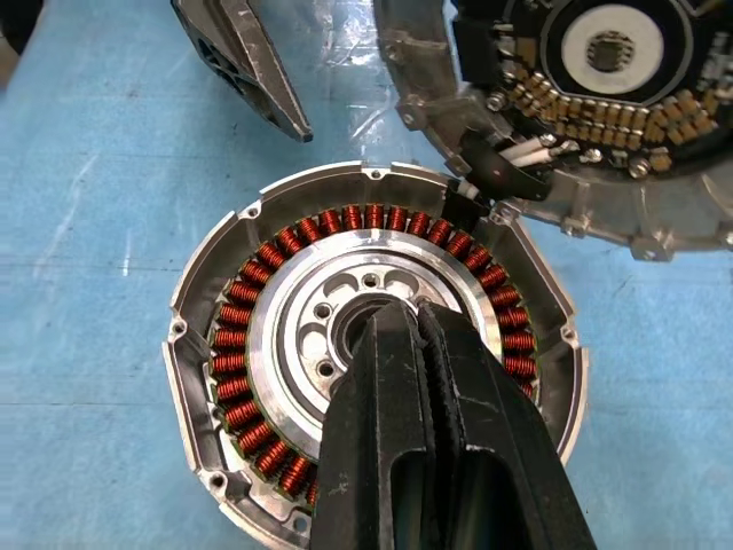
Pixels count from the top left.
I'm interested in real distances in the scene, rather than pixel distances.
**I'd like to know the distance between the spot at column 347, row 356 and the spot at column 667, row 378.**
~9.6 centimeters

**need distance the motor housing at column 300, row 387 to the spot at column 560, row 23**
~9.1 centimeters

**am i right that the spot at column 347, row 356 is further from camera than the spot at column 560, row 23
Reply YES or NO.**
YES

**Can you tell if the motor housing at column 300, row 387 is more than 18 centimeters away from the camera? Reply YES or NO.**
NO

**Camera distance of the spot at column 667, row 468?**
~12.1 centimeters

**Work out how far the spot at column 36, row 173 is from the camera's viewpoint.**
~15.5 centimeters

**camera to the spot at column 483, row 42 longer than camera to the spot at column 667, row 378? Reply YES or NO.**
NO

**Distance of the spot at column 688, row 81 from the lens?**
~7.6 centimeters

